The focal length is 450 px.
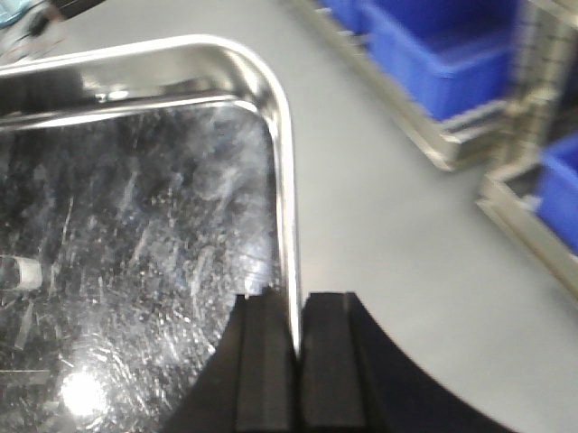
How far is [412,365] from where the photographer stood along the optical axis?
86mm

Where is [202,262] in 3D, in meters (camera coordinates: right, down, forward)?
(-0.028, 0.020, 0.142)

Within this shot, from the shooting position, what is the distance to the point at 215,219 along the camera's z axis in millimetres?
145

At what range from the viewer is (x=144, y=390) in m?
0.140

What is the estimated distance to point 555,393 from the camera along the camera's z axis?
1046mm

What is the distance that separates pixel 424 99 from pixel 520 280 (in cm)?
55.2

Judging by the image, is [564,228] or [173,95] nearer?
[173,95]

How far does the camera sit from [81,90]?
189 millimetres

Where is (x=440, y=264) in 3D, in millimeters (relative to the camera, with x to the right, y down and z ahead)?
(349, 147, 1030)

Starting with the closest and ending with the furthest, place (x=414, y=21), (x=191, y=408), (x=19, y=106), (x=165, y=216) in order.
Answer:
(x=191, y=408), (x=165, y=216), (x=19, y=106), (x=414, y=21)

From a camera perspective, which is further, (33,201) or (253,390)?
(33,201)

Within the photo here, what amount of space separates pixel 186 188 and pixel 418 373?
0.096 meters

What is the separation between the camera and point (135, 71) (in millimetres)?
184

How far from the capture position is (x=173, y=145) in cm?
15.4

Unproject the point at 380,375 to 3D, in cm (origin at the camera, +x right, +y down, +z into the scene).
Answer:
(1.6, 3.1, 8.0)

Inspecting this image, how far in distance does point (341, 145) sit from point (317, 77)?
1.811ft

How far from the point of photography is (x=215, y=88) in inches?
6.68

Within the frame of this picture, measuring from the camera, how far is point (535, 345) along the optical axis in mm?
1093

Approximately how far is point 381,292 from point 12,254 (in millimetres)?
974

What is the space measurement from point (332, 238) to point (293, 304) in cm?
109.8

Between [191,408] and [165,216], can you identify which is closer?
[191,408]

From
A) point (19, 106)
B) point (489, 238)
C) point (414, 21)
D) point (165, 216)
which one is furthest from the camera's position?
point (414, 21)
